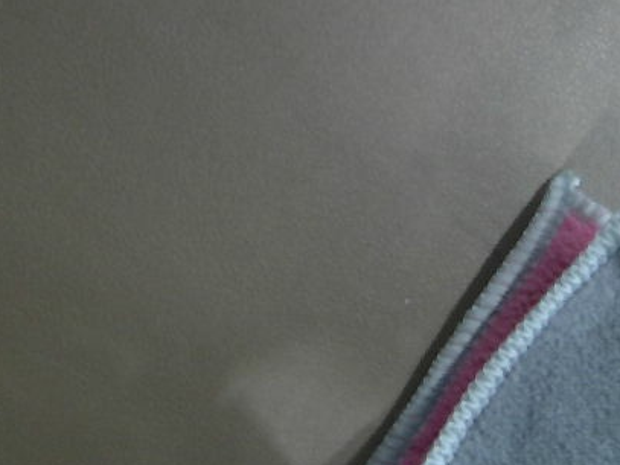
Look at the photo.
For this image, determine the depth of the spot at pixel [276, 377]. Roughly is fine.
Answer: In camera coordinates, the spot at pixel [276, 377] has a depth of 6 in.
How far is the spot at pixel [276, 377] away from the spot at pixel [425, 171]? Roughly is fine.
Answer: The distance from the spot at pixel [276, 377] to the spot at pixel [425, 171] is 2 in.
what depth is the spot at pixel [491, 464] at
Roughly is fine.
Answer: In this image, the depth of the spot at pixel [491, 464] is roughly 6 in.
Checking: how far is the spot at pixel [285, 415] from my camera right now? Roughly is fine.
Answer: The spot at pixel [285, 415] appears at a camera distance of 6 in.
